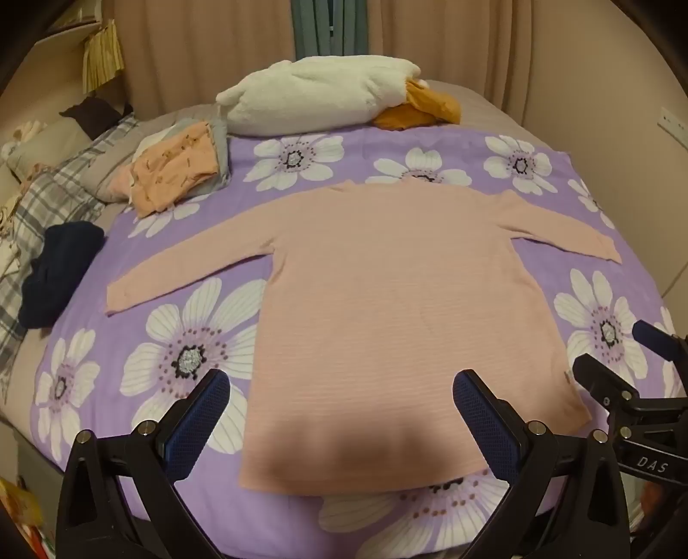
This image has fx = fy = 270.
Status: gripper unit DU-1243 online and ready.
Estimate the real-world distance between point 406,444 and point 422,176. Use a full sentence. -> Measured point to point, point 406,444 and point 422,176 are 19.9 inches apart.
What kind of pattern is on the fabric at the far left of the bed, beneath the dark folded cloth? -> Plaid
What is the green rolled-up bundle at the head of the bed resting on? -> The bundle is white, not green; it rests on the bed.
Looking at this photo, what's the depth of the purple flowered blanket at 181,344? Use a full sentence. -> The purple flowered blanket at 181,344 appears at a camera distance of 11.4 inches.
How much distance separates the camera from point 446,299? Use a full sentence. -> The depth of point 446,299 is 12.2 inches.
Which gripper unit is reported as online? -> DU-1243
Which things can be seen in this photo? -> A spread-out long-sleeved top, a floral bed cover, a white fluffy bundle, folded clothes, pillows, curtains and black gripper jaws are in view.
